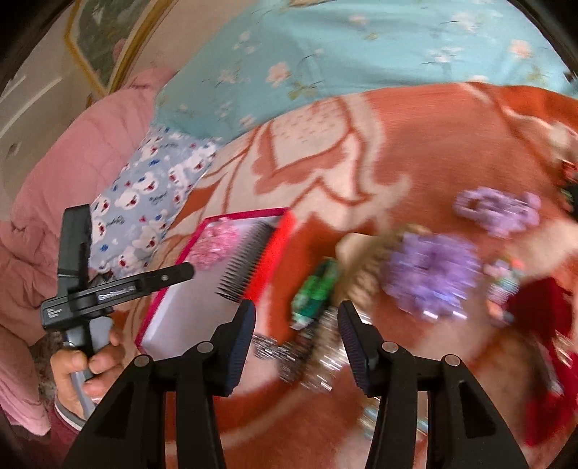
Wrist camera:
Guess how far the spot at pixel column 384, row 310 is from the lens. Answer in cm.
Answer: 18.5 centimetres.
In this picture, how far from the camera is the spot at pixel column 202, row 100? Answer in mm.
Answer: 520 millimetres.
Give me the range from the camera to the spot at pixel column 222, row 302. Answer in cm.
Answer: 28.7 centimetres.
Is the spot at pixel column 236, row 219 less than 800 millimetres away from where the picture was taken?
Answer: Yep.
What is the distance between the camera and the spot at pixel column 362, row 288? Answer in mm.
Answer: 187 millimetres.
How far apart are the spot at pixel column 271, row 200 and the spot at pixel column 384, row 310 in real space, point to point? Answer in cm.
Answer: 28.2 centimetres.
